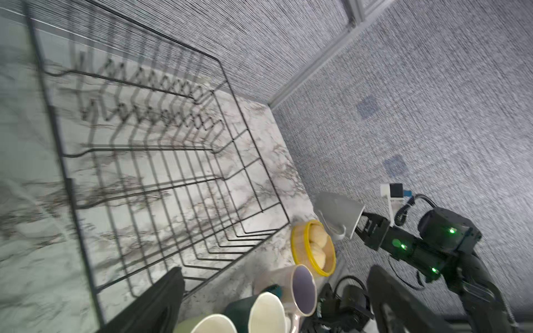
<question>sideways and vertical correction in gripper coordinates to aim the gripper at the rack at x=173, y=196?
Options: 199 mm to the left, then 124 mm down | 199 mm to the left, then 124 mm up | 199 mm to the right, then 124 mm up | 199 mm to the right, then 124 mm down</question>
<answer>199 mm to the left, then 124 mm down</answer>
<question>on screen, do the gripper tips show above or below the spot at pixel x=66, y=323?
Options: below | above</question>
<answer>above</answer>
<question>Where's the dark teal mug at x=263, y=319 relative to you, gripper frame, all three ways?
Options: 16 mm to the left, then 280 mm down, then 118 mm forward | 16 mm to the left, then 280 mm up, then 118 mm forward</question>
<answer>16 mm to the left, then 280 mm down, then 118 mm forward</answer>
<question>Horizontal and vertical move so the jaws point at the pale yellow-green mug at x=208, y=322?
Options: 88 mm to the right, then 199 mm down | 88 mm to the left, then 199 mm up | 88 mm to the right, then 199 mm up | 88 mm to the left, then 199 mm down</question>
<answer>88 mm to the left, then 199 mm down</answer>
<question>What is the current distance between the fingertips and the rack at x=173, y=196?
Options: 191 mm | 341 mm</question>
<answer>341 mm</answer>
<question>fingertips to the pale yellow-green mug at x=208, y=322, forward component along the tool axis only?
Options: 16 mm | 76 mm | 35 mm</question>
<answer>76 mm</answer>
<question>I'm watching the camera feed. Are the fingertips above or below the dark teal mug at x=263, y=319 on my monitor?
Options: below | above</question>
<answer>above</answer>
